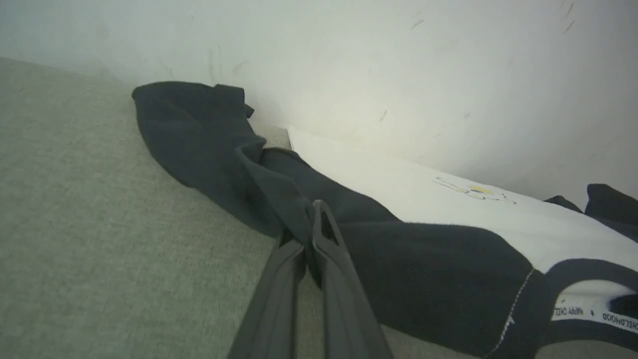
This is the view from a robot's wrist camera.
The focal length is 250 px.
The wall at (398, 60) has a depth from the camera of 32.7 centimetres.
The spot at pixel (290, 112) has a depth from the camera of 40.1 centimetres.
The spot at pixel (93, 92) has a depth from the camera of 22.4 centimetres.
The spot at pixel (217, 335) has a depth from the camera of 12.4 centimetres.
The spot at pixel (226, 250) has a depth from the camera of 15.6 centimetres.
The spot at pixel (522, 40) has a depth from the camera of 29.6 centimetres.
